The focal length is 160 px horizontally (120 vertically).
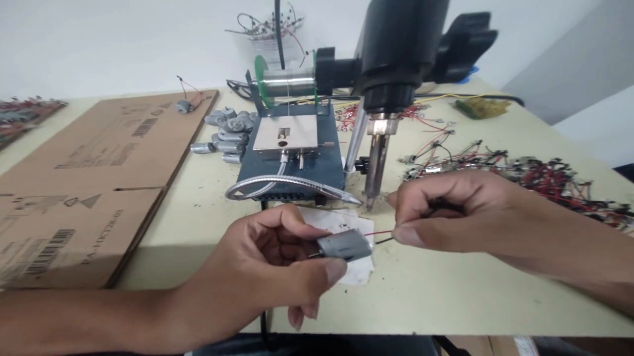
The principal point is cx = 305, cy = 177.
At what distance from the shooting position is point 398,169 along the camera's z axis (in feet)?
0.788

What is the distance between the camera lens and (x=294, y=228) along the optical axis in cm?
12.1

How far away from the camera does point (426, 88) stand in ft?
1.085

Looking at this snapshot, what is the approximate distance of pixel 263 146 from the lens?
160 millimetres

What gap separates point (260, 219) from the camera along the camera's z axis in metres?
0.127

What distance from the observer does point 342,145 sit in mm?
275

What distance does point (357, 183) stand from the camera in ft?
0.762

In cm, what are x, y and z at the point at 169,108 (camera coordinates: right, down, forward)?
(-30.9, -20.8, 36.9)

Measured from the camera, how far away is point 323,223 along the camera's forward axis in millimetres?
192

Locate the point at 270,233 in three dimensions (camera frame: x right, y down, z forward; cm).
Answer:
(-2.9, 6.2, 13.2)

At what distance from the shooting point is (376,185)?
8.7 cm

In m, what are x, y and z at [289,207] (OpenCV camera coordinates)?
(-0.013, 0.034, 0.132)
